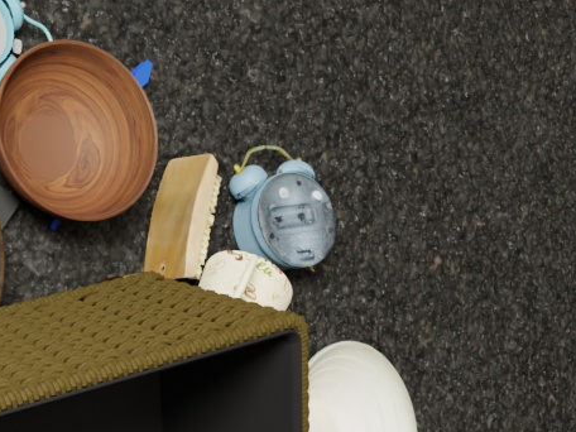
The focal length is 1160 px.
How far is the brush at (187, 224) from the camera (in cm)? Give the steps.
Edge pixels: (195, 155), (170, 278)
Actual size parallel to the image plane ≈ 11.0 cm
Apparent size = √((195 − 170)² + (278 − 155)²) = 126 px
Depth = focal length × actual size / apparent size = 1160 × 11.0 / 126 = 101.3 cm
